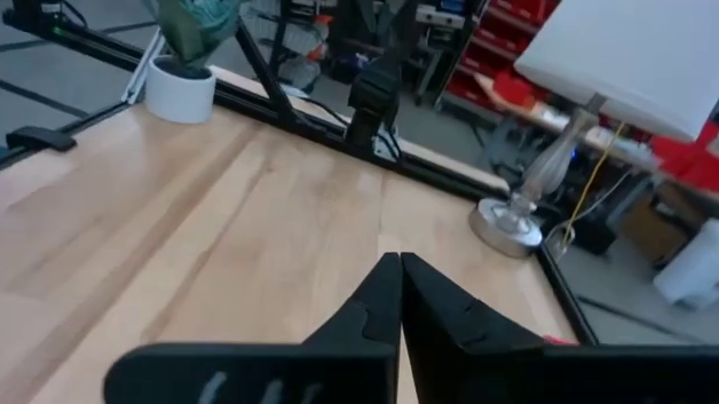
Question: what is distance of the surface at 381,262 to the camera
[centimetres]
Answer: Estimated at 9.6 centimetres.

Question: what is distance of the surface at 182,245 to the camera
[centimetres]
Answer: Estimated at 39.0 centimetres.

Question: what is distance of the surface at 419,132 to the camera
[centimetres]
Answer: Estimated at 354.5 centimetres.

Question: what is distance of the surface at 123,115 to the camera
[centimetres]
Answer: Estimated at 54.4 centimetres.

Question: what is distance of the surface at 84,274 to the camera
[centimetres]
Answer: Estimated at 32.5 centimetres.

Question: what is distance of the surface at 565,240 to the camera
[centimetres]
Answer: Estimated at 71.3 centimetres.

